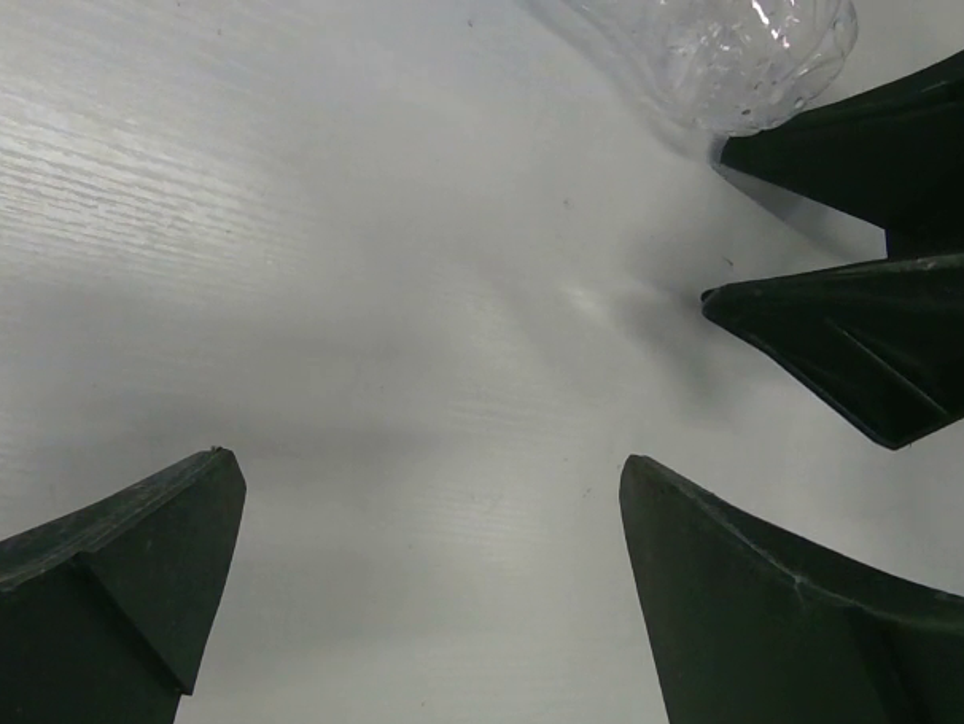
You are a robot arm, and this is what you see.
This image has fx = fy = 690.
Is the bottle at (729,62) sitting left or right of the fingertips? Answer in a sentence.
The bottle at (729,62) is positioned to the gripper's right.
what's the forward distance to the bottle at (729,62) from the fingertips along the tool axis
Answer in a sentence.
The along-axis distance from the fingertips to the bottle at (729,62) works out to 195 millimeters.
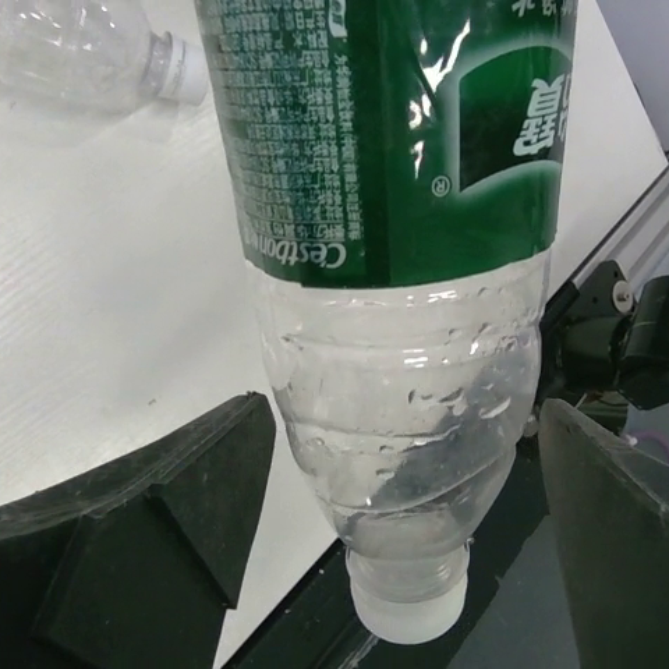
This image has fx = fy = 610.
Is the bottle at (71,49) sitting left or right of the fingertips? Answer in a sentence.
The bottle at (71,49) is positioned to the gripper's left.
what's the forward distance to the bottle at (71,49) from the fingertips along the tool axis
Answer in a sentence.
The along-axis distance from the fingertips to the bottle at (71,49) works out to 201 millimeters.
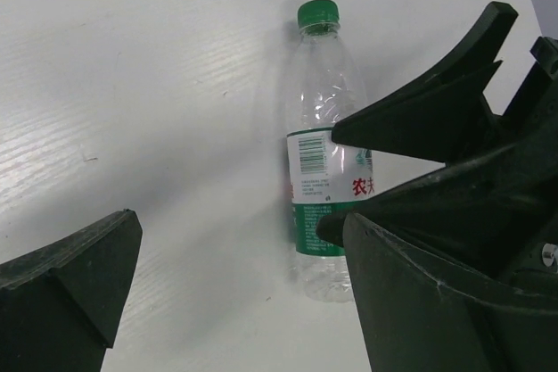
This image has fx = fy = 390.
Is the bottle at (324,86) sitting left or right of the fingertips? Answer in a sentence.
The bottle is positioned to the gripper's right.
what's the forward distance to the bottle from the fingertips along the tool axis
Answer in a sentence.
The along-axis distance from the fingertips to the bottle works out to 160 millimeters.
